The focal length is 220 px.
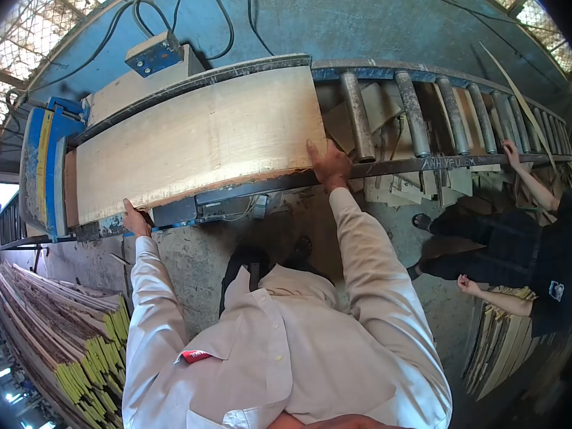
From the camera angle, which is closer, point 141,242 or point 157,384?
point 157,384

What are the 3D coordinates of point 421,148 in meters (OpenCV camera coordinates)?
(0.419, -0.203, 0.561)

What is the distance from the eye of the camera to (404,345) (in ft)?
0.774

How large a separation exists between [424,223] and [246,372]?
1.582m

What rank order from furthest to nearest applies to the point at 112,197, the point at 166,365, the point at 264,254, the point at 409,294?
the point at 264,254 > the point at 112,197 > the point at 409,294 > the point at 166,365

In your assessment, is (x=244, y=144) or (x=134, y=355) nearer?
(x=134, y=355)

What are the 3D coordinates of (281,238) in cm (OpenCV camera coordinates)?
(-2.7, 16.0, 143.5)

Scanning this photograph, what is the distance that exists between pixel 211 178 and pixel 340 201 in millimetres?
340

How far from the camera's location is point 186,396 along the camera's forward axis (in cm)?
17.1

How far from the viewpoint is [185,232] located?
1484 mm

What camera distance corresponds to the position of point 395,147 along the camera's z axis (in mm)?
1199

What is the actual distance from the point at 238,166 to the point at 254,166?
45mm

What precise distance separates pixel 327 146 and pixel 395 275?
35.0 centimetres

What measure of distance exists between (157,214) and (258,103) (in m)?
0.447

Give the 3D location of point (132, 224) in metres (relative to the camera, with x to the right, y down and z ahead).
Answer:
(-0.456, 0.028, 0.533)

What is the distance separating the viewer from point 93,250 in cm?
152.1

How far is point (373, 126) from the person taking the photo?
124.7 cm

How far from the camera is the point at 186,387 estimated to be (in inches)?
7.28

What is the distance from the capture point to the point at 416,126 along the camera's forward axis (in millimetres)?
554

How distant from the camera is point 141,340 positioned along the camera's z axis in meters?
0.261

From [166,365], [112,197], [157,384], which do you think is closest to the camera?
[157,384]

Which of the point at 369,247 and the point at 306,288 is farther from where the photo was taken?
the point at 306,288

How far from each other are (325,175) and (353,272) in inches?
9.16
